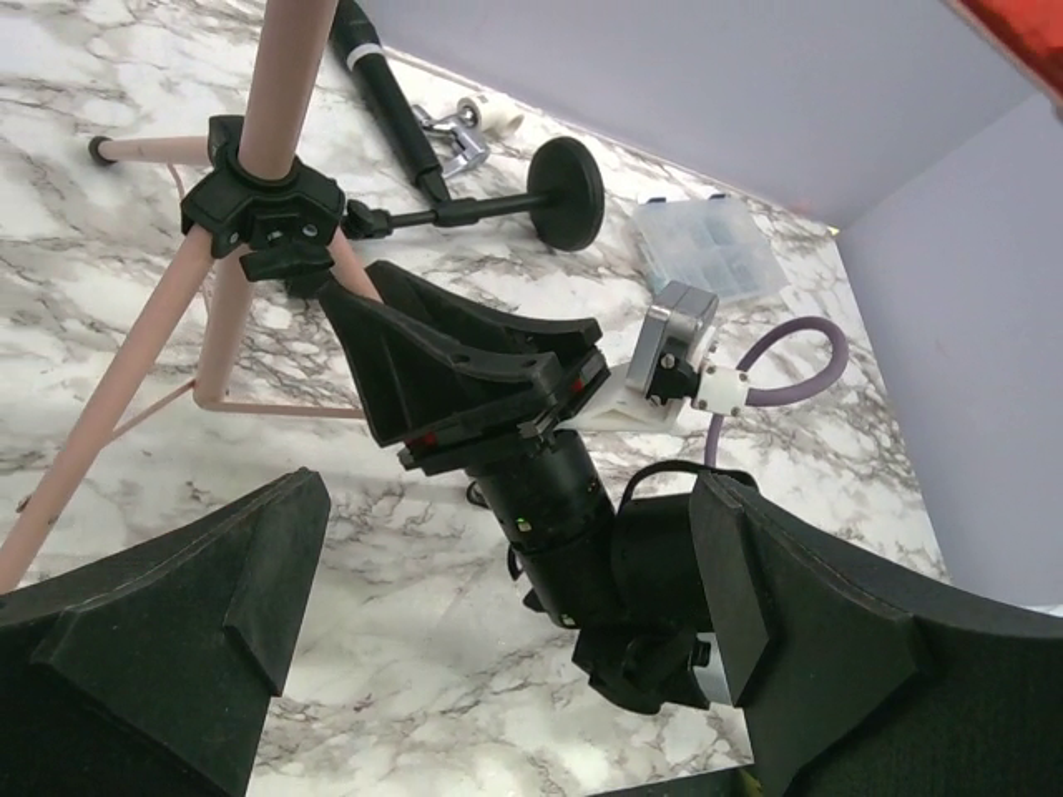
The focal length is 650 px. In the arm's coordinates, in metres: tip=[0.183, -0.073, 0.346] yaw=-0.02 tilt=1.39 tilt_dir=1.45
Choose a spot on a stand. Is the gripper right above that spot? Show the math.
Stand: at (263, 148)
Spot straight below the gripper: (269, 655)
Offset right in the picture ≈ -0.070 m
Offset up in the picture ≈ 0.152 m
Picture right, in the arm's axes = (cos(yaw), sin(yaw)) = (cos(-0.02), sin(-0.02)) = (1.000, -0.020)
Picture up, in the arm's axes = (-sin(yaw), cos(yaw)) = (0.020, 1.000)
Move = offset right · picture right + offset up · picture up = -0.070 · (1.000, -0.020) + 0.152 · (0.020, 1.000) = (-0.067, 0.153) m
New position = tip + move = (0.183, -0.073) + (-0.067, 0.153) = (0.116, 0.080) m
Distance to move = √((-0.067)² + 0.153²) = 0.167 m
Lined up (within 0.02 m)? 0.167 ≥ 0.02, so no
